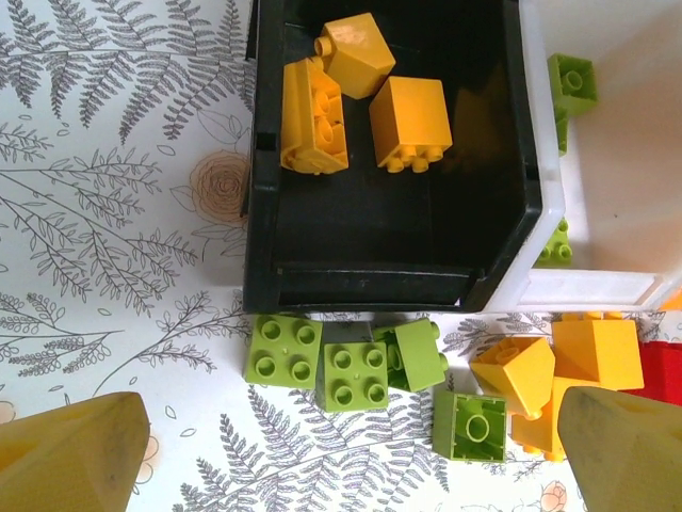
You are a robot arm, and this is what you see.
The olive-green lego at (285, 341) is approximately 31 mm in width.
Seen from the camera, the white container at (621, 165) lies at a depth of 260 mm.
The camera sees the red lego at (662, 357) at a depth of 242 mm.
